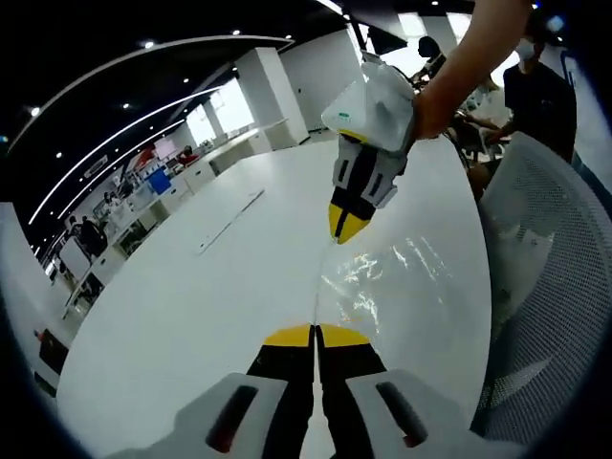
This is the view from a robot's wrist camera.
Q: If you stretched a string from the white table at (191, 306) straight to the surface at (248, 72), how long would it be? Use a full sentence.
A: In the real scene, the white table at (191, 306) and the surface at (248, 72) are separated by 180.4 in, point to point.
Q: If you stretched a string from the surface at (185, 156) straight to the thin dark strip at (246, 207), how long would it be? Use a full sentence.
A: In the real scene, the surface at (185, 156) and the thin dark strip at (246, 207) are separated by 155.0 in, point to point.
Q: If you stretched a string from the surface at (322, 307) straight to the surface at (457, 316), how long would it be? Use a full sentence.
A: In the real scene, the surface at (322, 307) and the surface at (457, 316) are separated by 6.8 in, point to point.
